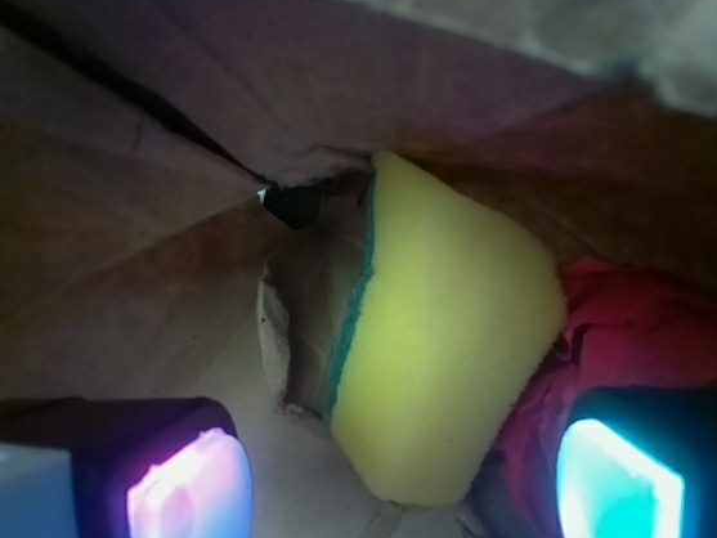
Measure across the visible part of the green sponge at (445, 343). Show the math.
Actual size: about 5.6 cm
Opposite edges: (413, 503), (475, 202)
Size in the image = sqrt((475 - 413)^2 + (503 - 202)^2) = 307 px
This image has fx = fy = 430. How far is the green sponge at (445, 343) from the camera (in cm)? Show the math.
Depth = focal length * actual size / size in the image = 430 * 5.6 / 307 = 7.8 cm
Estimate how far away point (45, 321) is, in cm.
10.1
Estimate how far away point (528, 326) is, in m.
0.078
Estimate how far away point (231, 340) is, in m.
0.122
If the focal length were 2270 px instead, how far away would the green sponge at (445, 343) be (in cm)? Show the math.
Depth = focal length * actual size / size in the image = 2270 * 5.6 / 307 = 41.4 cm
